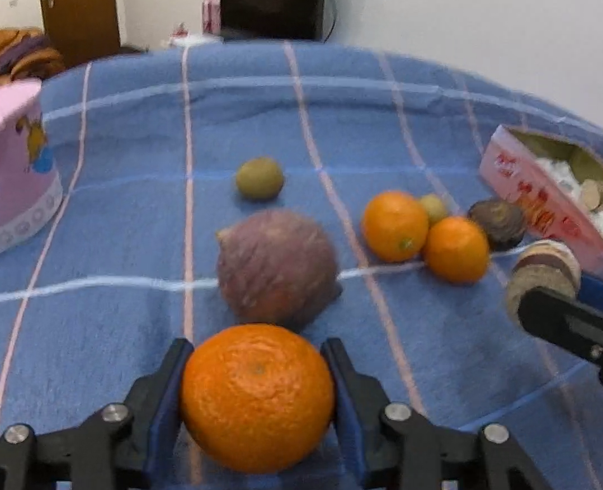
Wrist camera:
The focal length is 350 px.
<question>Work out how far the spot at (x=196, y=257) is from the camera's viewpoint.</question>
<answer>approximately 16.7 cm</answer>
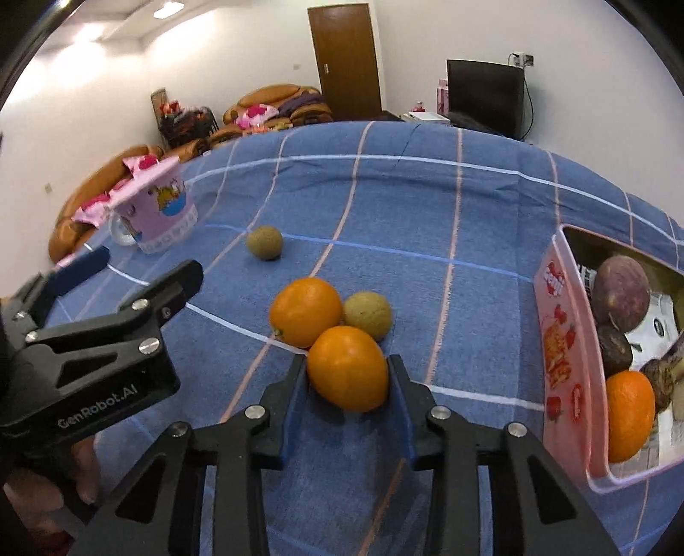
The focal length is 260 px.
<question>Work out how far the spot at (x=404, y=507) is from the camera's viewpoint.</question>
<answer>approximately 8.3 cm</answer>
